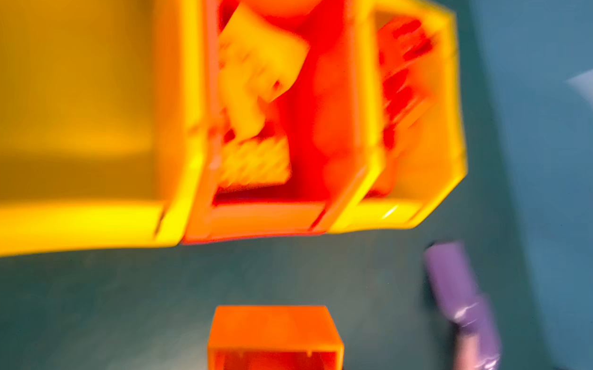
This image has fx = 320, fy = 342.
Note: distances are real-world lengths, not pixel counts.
Between point (x=191, y=328) and point (x=236, y=324), the distance is 168 millimetres.
Along the camera's viewing axis, point (x=86, y=175) is 190 millimetres out.
The direct distance between point (x=481, y=260) and point (x=86, y=175) works out to 488 millimetres.
A string stretched from point (x=64, y=244) to point (x=292, y=350) would measure 147 millimetres.
Comparing point (x=236, y=324) with point (x=574, y=72), the nearer to the camera is point (x=236, y=324).
In camera coordinates, point (x=64, y=244) has a depth of 156 millimetres.
The range from the camera to point (x=191, y=328) is 222 millimetres.
